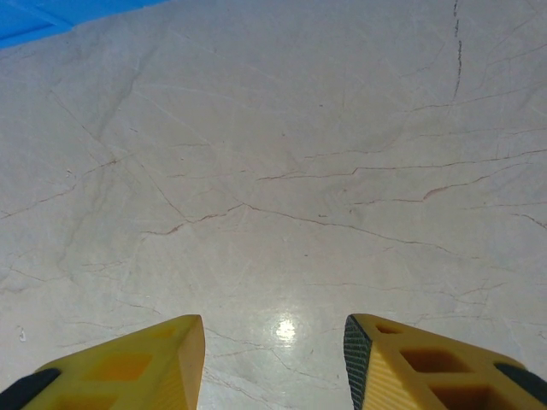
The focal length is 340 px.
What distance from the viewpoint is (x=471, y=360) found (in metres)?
0.064

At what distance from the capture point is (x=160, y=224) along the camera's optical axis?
0.198 meters

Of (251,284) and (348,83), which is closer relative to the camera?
(348,83)

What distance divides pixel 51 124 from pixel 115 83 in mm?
53

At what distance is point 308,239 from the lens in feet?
0.578

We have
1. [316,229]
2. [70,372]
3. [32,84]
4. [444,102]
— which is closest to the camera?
[70,372]

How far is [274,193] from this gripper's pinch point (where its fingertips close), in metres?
0.093

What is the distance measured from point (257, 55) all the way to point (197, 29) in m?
0.035

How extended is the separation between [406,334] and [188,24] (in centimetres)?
17.1

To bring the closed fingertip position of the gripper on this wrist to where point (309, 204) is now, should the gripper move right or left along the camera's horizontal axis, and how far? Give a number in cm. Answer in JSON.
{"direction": "right", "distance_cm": 1.9}

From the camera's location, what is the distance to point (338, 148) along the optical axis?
0.537 ft

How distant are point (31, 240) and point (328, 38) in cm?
22.6

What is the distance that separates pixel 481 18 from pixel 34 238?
28.1 cm

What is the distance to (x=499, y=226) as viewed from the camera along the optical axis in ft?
0.499

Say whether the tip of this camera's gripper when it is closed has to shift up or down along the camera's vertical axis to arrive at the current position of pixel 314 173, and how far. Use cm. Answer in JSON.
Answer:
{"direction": "up", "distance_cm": 5.1}

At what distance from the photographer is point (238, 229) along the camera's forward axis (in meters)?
0.185

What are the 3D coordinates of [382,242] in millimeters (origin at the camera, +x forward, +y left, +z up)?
(167, -56, -18)

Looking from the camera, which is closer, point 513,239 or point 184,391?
point 184,391

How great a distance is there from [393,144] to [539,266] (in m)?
0.086

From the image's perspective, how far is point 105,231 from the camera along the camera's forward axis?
0.685 feet

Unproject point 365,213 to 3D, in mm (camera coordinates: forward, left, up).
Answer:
(166, -48, -4)

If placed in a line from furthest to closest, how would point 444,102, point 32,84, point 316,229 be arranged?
point 32,84, point 316,229, point 444,102

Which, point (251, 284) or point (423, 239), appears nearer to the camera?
point (423, 239)

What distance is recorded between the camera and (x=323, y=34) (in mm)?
156

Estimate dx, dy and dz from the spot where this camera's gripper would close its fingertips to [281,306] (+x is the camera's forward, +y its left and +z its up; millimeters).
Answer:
(95, -5, -21)

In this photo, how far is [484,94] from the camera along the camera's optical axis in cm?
14.4

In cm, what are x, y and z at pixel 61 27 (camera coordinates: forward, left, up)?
(16.0, 10.0, 8.6)
